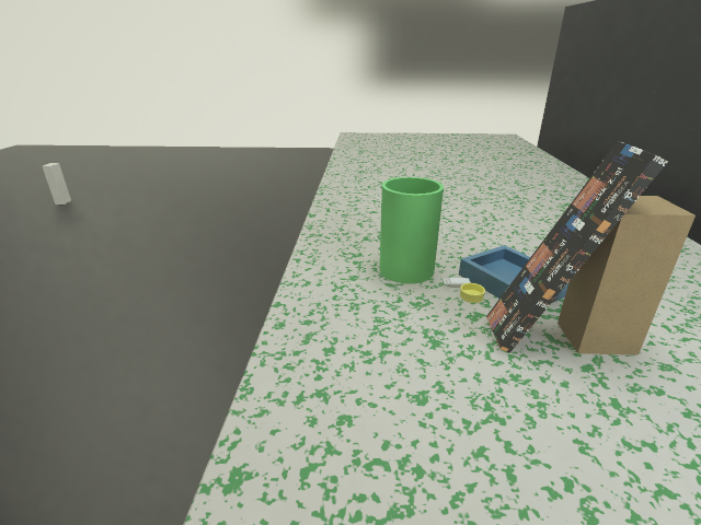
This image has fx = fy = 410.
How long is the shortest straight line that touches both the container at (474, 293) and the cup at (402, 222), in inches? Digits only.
2.0
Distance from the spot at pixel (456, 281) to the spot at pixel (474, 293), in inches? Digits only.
1.2
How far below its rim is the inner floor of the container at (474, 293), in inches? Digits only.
0.4
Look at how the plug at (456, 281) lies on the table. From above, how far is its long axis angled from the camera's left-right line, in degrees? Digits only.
2
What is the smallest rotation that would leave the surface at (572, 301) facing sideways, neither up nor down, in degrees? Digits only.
0
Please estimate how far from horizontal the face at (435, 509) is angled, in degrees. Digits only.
0
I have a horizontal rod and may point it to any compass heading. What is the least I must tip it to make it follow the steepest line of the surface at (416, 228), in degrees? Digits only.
90
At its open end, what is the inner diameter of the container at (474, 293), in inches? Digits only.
1.1
